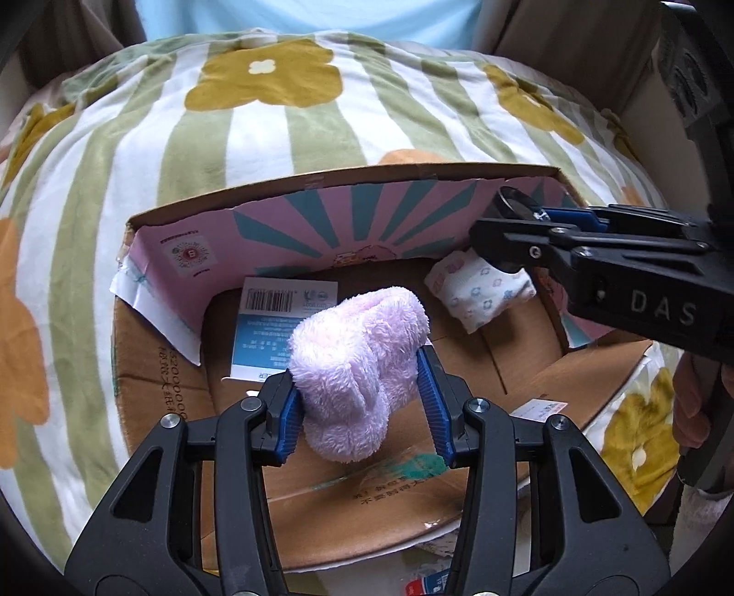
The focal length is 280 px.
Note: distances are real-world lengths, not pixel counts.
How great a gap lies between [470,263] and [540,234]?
0.283ft

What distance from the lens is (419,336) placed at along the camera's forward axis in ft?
0.385

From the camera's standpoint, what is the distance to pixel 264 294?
17.4 cm

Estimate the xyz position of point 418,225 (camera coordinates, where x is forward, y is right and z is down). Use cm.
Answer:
(18.7, 3.6, -4.3)

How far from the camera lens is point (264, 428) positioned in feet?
0.242

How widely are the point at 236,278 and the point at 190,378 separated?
0.075 m

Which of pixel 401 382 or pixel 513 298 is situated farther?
pixel 513 298

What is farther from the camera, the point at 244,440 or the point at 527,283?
the point at 527,283

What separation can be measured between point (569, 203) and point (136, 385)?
1.045ft

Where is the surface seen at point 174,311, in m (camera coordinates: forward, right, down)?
(0.145, -0.118, 0.014)

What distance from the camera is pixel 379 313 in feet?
0.371

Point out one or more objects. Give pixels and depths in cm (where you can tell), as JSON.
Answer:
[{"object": "blue-and-white carton", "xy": [276, 322], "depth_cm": 16.7}, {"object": "lilac fluffy sock", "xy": [358, 367], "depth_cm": 9.6}, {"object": "folded patterned cloth", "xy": [481, 293], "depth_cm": 19.1}, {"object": "cardboard box", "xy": [368, 216], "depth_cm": 16.8}, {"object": "small red-and-blue pack", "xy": [430, 585]}, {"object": "tin", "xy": [510, 199]}]

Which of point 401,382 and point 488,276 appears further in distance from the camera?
point 488,276

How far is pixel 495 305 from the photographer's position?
0.186 metres

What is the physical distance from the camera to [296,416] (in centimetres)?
8.8

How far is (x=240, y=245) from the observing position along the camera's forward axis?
0.155 meters

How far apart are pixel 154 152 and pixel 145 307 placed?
21.5 centimetres

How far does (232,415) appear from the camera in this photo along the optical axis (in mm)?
72
